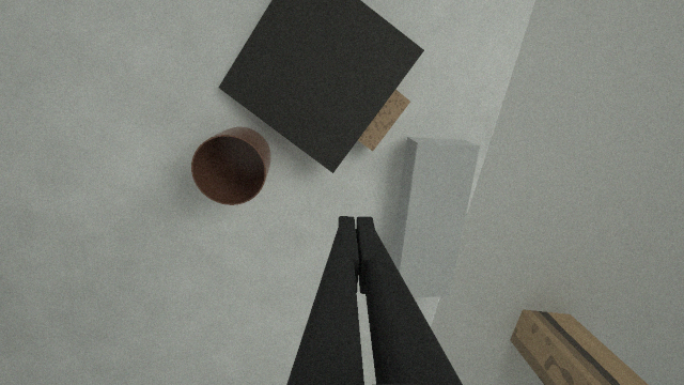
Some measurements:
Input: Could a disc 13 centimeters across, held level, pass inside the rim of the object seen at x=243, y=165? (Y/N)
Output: N
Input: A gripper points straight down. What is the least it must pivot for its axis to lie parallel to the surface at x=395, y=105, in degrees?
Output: 90
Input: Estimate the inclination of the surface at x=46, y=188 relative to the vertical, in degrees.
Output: 90
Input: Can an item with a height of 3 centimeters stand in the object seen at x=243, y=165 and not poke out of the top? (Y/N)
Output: Y
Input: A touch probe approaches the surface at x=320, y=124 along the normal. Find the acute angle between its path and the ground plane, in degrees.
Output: 77
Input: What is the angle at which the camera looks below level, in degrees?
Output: 70
